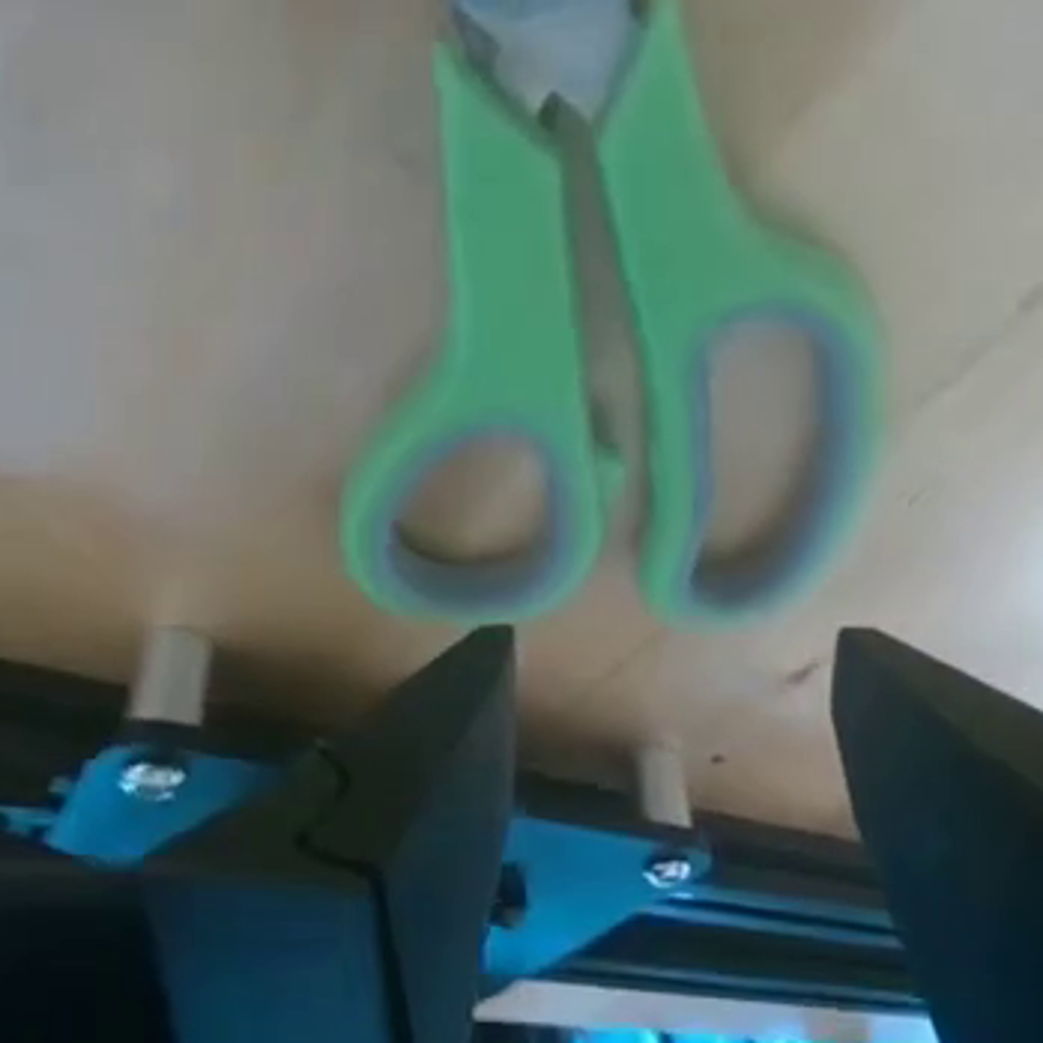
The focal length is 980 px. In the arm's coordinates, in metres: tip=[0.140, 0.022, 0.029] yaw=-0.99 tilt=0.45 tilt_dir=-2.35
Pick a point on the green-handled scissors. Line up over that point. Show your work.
Green-handled scissors: pixel (715, 276)
Where the gripper would land: (614, 445)
Error right in the picture ≈ 0.012 m
Error up in the picture ≈ 0.027 m
Picture right, in the arm's axes = (cos(yaw), sin(yaw)) = (cos(-0.99), sin(-0.99)) = (0.549, -0.836)
Picture up, in the arm's axes = (-sin(yaw), cos(yaw)) = (0.836, 0.549)
Move = error right * picture right + error up * picture up = 0.012 * (0.549, -0.836) + 0.027 * (0.836, 0.549) = (0.029, 0.005) m
New position = tip + move = (0.140, 0.022) + (0.029, 0.005) = (0.169, 0.027) m
Length of the move = sqrt(0.029^2 + 0.005^2) = 0.029 m
Lined up to begin with (within 0.02 m)? 0.029 >= 0.02, so no
